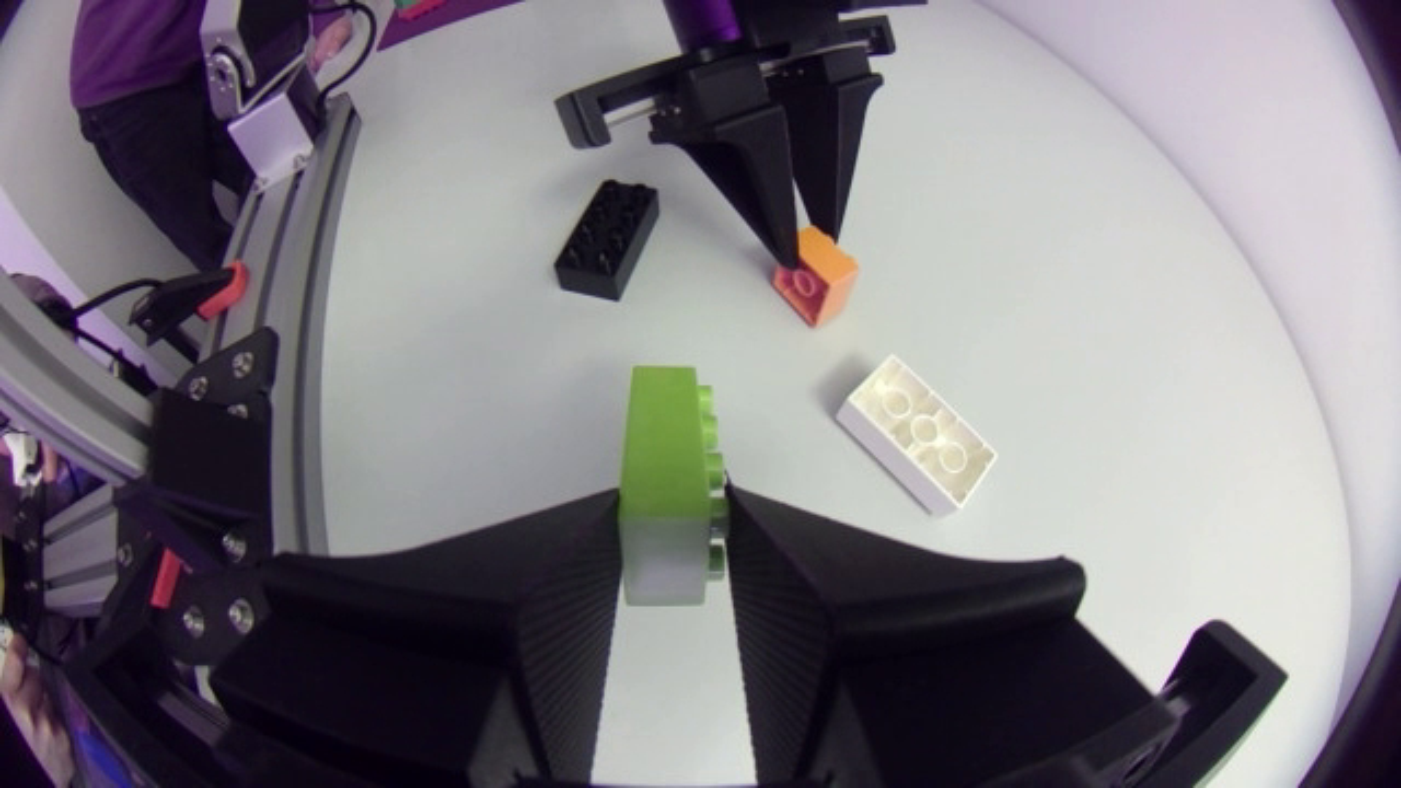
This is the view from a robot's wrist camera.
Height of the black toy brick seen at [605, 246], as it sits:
0.9 inches
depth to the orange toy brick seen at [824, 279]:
7.8 inches
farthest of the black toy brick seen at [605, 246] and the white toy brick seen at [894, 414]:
the black toy brick
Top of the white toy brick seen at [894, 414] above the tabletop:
0.8 inches
